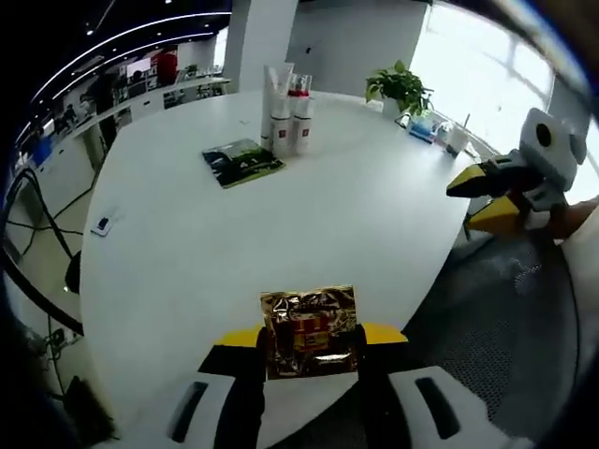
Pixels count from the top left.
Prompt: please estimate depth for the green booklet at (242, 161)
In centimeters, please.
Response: I'd estimate 31.8 centimeters.

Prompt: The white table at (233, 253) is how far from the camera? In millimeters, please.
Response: That's 197 millimeters.

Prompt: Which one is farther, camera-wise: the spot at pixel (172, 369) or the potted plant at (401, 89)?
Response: The farther one is the potted plant at (401, 89).

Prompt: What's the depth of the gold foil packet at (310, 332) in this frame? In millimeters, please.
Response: Around 101 millimeters.

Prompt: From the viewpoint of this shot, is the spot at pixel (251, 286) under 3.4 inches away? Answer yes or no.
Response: no

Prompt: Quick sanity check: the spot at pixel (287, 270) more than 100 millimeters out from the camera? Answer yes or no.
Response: yes

